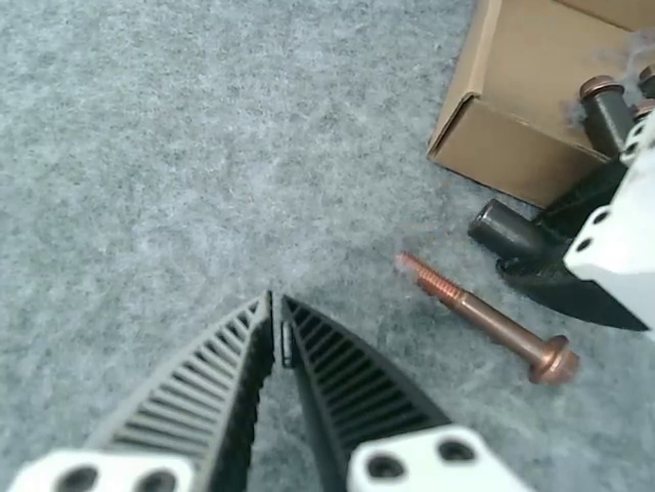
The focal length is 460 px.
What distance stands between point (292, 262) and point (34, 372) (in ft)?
0.319

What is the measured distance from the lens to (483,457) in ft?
0.245

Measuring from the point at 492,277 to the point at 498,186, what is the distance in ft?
0.153

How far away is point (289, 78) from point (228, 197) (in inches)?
2.82

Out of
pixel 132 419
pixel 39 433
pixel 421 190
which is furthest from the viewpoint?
pixel 421 190

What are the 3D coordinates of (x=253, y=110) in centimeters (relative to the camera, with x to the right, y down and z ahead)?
(-3.4, -6.4, 21.3)

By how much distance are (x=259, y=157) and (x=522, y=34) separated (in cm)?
18.6

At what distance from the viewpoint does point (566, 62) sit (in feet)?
0.891

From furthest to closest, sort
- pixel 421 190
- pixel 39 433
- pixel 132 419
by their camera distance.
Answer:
pixel 421 190 → pixel 39 433 → pixel 132 419

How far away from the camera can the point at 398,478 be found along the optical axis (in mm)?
74

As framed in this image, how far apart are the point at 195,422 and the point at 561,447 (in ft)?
0.471

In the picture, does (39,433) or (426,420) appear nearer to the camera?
(426,420)

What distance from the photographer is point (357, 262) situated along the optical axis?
18.9 cm

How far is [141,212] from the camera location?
0.609 feet

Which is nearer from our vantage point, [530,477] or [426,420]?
[426,420]

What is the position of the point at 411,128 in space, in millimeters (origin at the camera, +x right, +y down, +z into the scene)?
(41, -58, 222)

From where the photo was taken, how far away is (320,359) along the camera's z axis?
4.21 inches

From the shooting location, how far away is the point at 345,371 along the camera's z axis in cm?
10.2

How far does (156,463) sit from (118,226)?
5.11 inches

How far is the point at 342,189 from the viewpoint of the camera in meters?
0.202

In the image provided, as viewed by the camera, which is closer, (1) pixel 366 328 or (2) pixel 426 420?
(2) pixel 426 420

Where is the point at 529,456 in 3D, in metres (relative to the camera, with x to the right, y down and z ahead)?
(0.073, 0.074, 0.166)

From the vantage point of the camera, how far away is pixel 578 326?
0.190 meters
